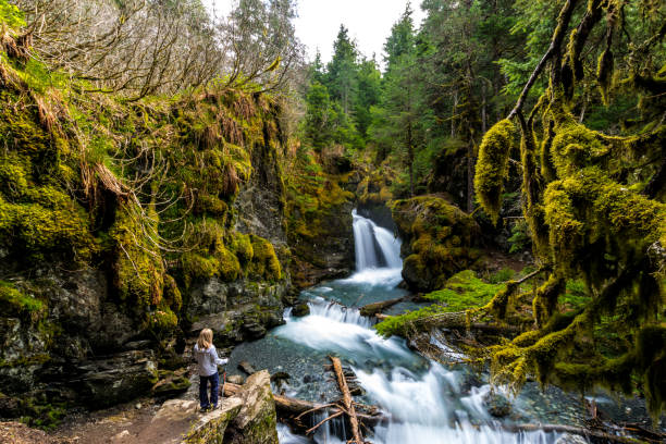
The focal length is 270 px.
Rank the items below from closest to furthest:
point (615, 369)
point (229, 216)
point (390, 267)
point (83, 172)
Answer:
point (615, 369) → point (83, 172) → point (229, 216) → point (390, 267)

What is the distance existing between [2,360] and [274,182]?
9462 mm

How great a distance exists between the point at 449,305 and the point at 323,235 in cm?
1222

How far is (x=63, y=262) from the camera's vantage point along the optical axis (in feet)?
13.8

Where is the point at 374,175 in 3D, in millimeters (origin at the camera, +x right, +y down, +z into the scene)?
(3892, -4296, 24906)

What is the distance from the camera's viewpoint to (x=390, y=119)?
707 inches

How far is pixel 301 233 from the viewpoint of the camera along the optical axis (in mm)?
15672

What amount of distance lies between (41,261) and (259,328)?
217 inches

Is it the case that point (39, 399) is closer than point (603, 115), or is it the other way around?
point (39, 399)

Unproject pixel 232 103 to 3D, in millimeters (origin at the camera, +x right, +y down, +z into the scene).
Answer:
(-3522, -4132, 9383)

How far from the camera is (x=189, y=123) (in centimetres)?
762

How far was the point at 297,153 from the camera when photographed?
16266 millimetres

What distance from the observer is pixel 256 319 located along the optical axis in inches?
332

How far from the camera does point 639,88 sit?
269 cm

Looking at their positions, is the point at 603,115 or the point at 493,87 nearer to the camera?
the point at 603,115

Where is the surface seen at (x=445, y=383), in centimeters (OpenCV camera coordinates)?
(278, 400, 663)

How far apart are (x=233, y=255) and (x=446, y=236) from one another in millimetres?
10049

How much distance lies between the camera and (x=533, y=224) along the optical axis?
7.54ft

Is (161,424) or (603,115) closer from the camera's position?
(161,424)

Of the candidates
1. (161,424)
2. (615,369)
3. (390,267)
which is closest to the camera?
(615,369)

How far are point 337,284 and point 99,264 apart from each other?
1150 centimetres

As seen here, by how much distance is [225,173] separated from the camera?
26.4ft

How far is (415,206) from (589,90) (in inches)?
467
